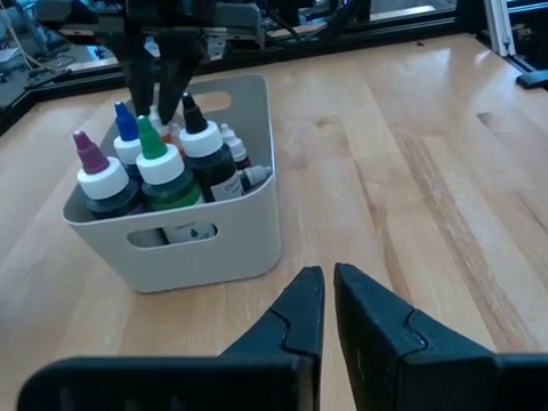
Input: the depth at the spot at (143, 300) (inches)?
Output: 11.1 in.
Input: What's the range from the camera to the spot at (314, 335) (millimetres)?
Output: 65 mm.
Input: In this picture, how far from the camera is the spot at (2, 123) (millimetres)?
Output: 587 mm.
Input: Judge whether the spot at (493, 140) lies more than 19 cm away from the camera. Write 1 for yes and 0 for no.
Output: 1
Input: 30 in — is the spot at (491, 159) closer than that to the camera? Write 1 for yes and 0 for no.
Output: 1
